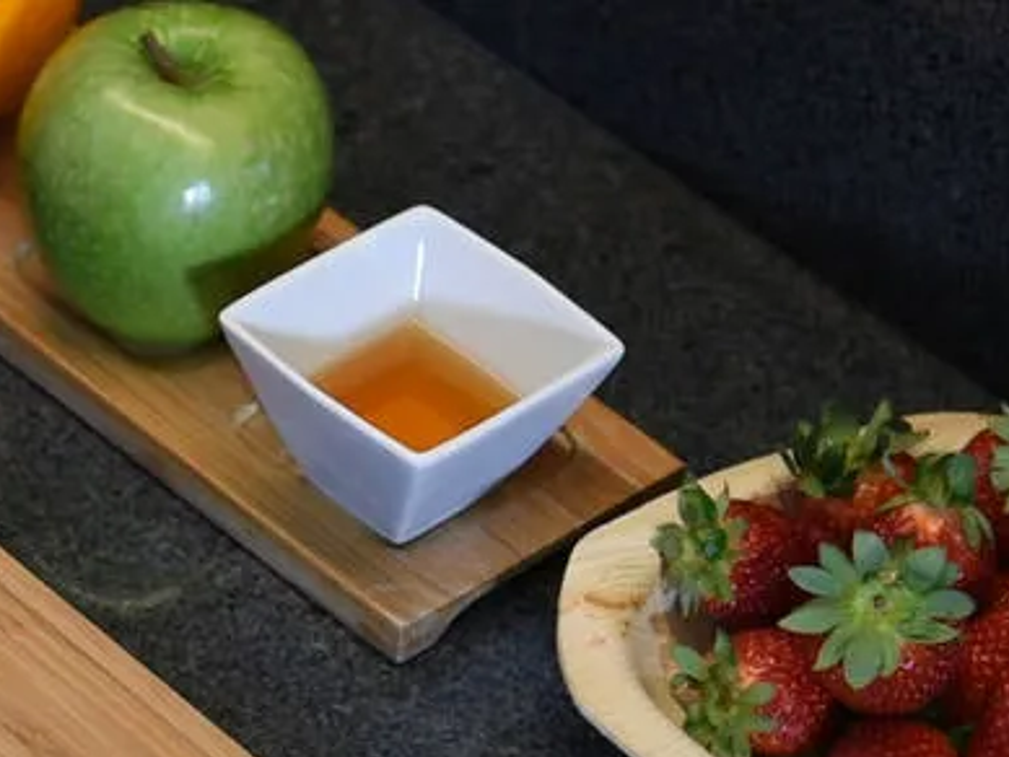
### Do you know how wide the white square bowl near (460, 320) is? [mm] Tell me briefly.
It's about 76 mm across.

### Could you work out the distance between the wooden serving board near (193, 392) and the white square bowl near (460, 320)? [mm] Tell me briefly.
Close to 67 mm.

